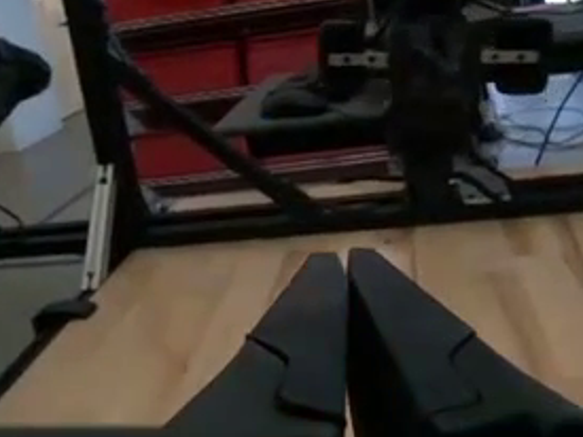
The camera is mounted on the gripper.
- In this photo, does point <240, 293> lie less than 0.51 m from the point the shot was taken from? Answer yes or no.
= No
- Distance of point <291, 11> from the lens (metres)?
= 2.53
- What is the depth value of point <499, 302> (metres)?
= 0.59
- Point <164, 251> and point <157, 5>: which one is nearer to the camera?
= point <164, 251>
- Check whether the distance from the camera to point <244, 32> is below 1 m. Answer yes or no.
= No
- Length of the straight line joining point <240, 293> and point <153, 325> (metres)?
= 0.09
